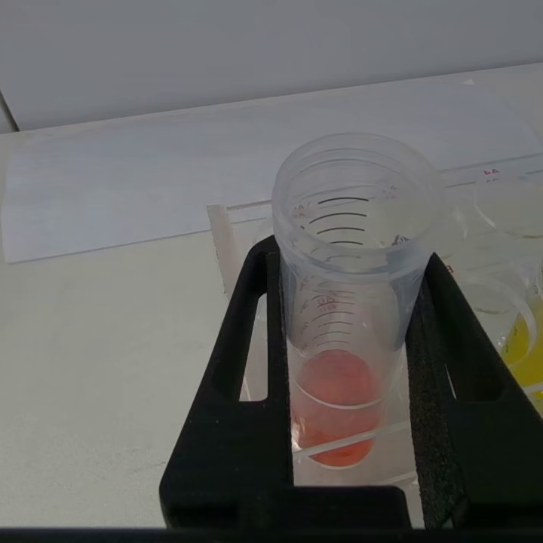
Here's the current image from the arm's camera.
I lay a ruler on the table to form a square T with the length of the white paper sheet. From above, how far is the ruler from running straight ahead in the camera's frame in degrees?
15°
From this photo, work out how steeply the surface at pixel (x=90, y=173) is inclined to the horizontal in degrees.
4°
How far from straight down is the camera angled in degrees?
39°
